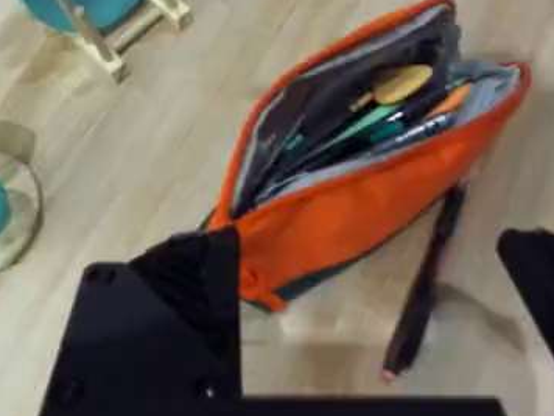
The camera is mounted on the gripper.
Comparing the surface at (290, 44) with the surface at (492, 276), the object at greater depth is the surface at (290, 44).
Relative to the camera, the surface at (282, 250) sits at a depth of 32 centimeters.
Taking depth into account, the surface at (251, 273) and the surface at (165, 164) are 14 centimeters apart.
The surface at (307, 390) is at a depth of 36 centimeters.
